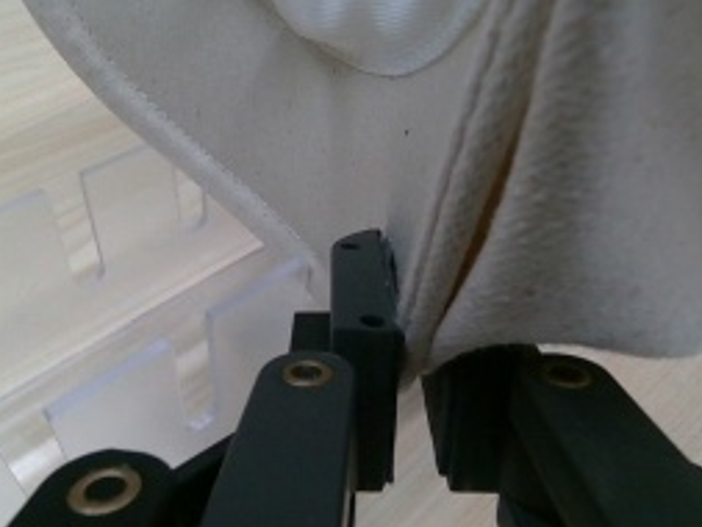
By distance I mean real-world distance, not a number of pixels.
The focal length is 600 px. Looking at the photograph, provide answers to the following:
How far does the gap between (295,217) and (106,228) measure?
7.3 cm

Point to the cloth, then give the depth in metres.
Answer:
[548,162], 0.066 metres

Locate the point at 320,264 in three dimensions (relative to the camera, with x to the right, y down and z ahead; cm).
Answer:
(-0.7, 0.0, 14.6)

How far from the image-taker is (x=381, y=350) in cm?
8.3

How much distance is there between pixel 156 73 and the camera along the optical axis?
0.498ft

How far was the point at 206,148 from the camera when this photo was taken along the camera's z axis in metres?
0.155

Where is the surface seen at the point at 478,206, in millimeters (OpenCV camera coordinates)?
(16, -7, 75)

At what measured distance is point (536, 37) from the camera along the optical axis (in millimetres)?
63

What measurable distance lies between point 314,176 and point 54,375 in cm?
11.9

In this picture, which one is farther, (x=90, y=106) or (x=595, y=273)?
(x=90, y=106)

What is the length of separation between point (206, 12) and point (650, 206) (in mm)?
120

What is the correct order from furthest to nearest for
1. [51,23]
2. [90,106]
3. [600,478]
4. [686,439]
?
[90,106] > [686,439] > [51,23] > [600,478]

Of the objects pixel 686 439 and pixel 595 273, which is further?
pixel 686 439

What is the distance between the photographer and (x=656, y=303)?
0.241ft

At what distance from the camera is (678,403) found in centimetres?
21.0

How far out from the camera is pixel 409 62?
10.6 cm

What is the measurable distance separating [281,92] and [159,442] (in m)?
0.094

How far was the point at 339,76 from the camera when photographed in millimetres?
129
